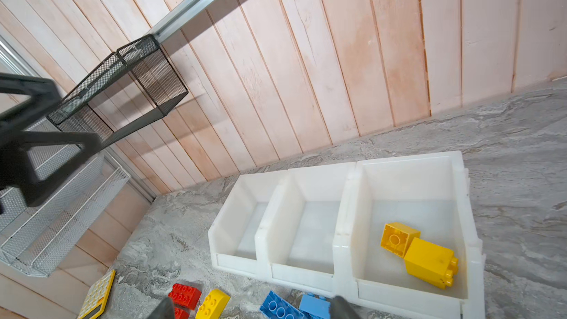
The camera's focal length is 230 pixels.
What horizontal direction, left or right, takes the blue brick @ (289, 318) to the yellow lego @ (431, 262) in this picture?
right

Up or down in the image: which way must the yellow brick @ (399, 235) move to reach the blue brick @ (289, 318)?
down

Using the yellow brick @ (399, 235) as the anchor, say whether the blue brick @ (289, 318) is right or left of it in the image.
left

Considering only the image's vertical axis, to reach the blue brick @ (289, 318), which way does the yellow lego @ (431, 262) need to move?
down

